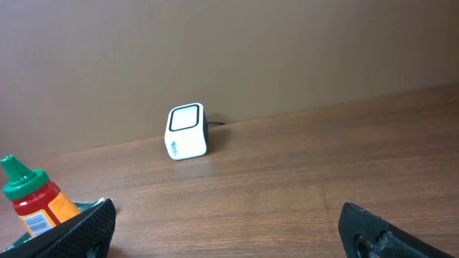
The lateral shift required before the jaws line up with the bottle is 20.8 centimetres to the left.
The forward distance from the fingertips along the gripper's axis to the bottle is 12.7 centimetres.
